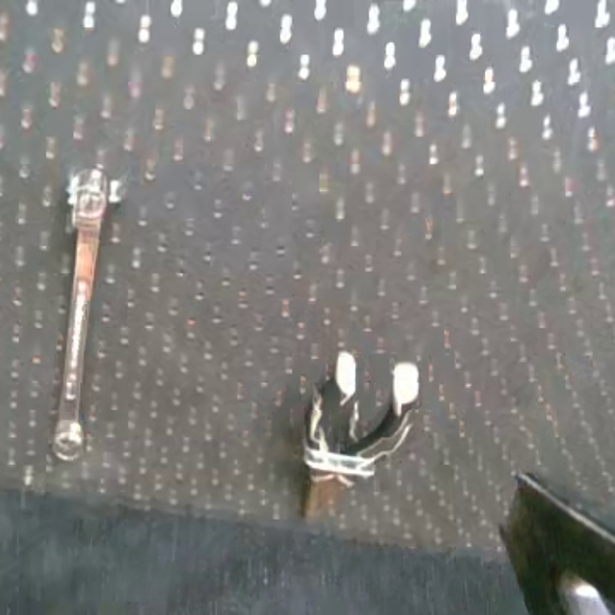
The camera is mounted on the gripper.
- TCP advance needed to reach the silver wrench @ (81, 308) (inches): 8.4
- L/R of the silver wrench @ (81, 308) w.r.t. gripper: left
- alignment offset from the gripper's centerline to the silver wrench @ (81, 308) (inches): 3.9 left / 2.8 down
